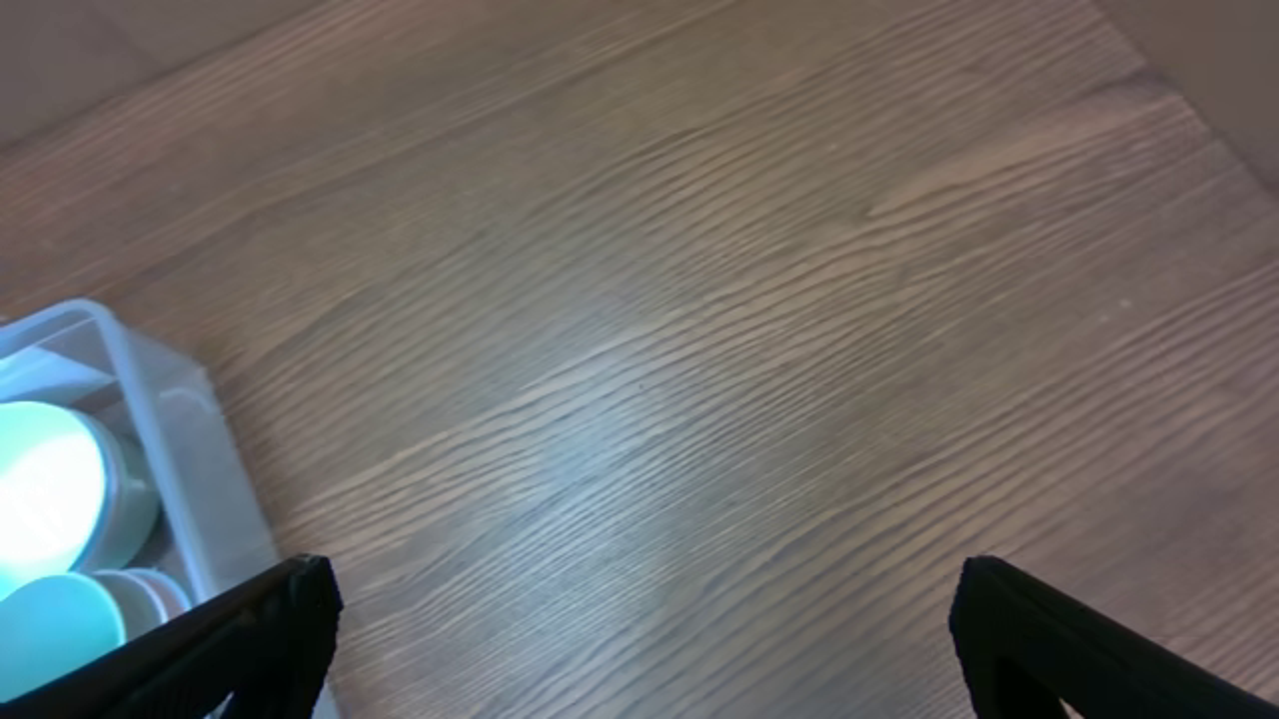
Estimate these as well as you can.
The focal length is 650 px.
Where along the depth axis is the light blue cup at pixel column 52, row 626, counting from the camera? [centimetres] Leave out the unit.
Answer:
30.0
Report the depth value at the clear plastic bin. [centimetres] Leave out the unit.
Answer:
35.6
